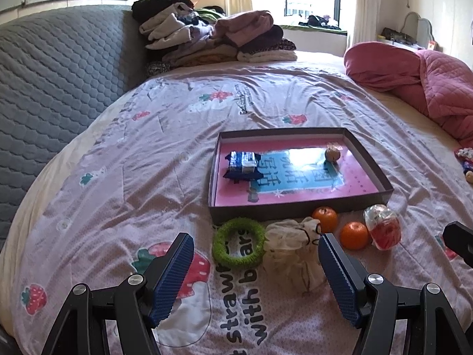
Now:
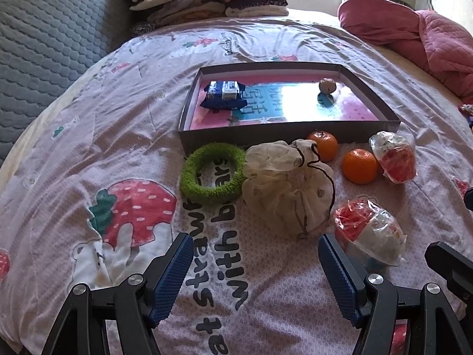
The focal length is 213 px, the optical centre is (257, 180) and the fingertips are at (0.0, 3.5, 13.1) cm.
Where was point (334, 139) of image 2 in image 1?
[334, 214]
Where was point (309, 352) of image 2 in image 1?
out of view
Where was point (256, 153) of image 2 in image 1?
[273, 233]
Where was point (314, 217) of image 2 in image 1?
[315, 280]
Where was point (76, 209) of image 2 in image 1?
[119, 263]
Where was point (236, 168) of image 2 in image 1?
[257, 241]
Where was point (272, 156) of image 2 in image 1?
[285, 235]
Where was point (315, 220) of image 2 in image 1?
[316, 282]
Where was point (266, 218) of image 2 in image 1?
[279, 280]
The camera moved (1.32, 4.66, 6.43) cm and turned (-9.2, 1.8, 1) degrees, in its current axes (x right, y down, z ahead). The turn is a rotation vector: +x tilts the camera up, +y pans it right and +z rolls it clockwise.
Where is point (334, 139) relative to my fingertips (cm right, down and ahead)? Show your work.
In image 1: (334, 214)
Lens distortion: too large to triangulate
Depth by eye ≈ 23.0 cm
Right of the camera ≈ 8.7 cm
Down from the camera ≈ -4.6 cm
Offset = (right, down, depth) - fingertips = (8.7, -4.6, 23.0) - (0.0, 3.5, 13.1) = (8.7, -8.1, 9.9) cm
Between the fingers? no
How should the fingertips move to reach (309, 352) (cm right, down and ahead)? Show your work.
In image 1: out of view, so can't triangulate
Depth by eye ≈ 11.5 cm
Right of the camera ≈ 3.8 cm
Down from the camera ≈ 12.6 cm
Offset = (right, down, depth) - fingertips = (3.8, 12.6, 11.5) - (0.0, 3.5, 13.1) = (3.8, 9.1, -1.6) cm
Between the fingers? no
